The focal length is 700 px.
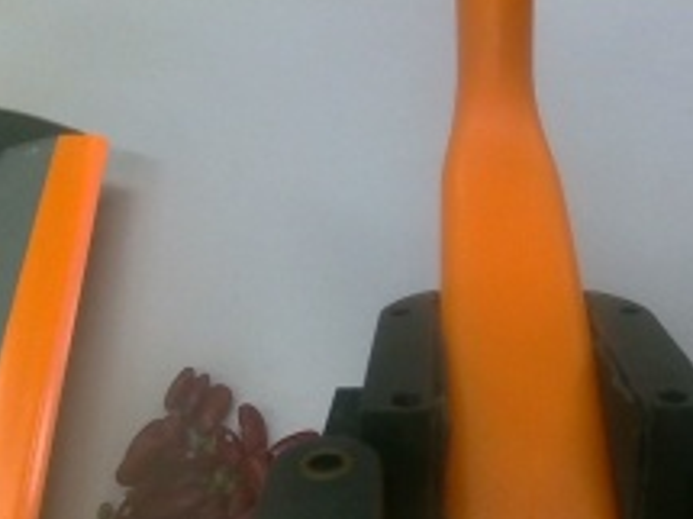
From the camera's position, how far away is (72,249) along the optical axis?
249 millimetres

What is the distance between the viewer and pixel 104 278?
0.258 m

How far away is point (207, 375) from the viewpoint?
0.216 m

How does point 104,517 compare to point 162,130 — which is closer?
point 104,517

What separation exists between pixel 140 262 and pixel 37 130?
3.05 inches

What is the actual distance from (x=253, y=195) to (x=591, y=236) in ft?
0.412

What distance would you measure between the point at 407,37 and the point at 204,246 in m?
0.141

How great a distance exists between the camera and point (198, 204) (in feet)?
0.905

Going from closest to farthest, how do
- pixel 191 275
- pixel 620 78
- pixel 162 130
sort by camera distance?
pixel 191 275
pixel 620 78
pixel 162 130

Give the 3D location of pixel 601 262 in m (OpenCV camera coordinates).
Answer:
(0.080, 0.001, 0.212)

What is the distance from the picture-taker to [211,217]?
10.56 inches

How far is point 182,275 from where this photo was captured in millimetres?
251

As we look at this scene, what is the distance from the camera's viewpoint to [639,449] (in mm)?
70

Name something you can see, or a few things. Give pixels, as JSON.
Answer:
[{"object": "orange handle", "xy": [507, 311]}]

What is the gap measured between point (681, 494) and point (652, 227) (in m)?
0.164

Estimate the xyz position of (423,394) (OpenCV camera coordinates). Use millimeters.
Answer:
(9, 15, 77)

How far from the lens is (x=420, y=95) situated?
0.292 metres

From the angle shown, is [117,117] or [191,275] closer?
[191,275]
